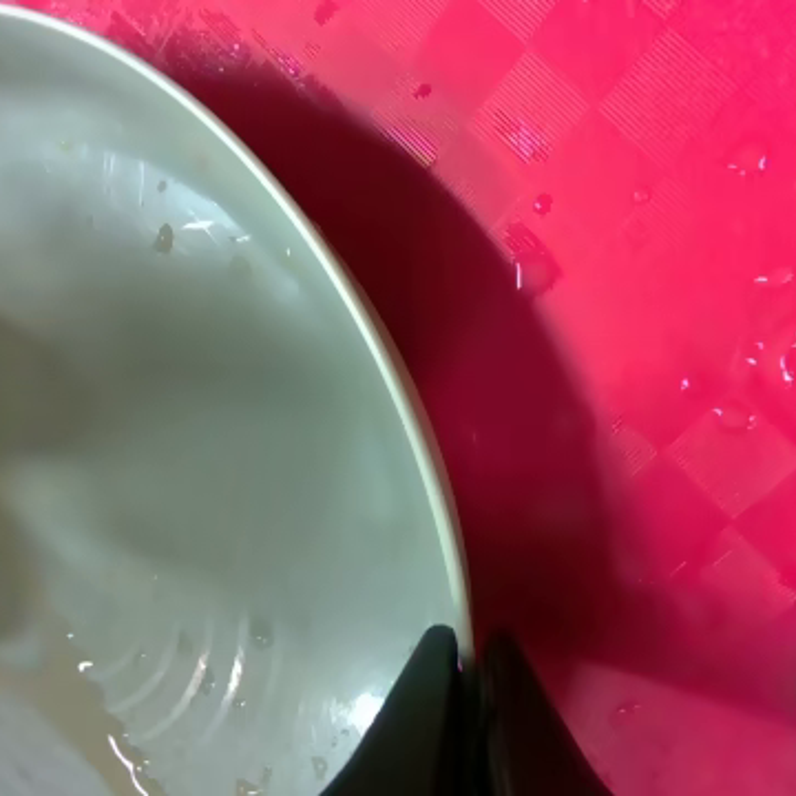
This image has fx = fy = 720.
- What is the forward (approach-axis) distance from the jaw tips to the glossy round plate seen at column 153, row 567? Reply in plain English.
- Along the tool axis, the glossy round plate seen at column 153, row 567 sits beyond the tool tip by 27 mm.
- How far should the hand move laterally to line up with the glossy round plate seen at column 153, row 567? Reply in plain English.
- The lateral offset of the glossy round plate seen at column 153, row 567 from the gripper fingertips is 54 mm to the left.
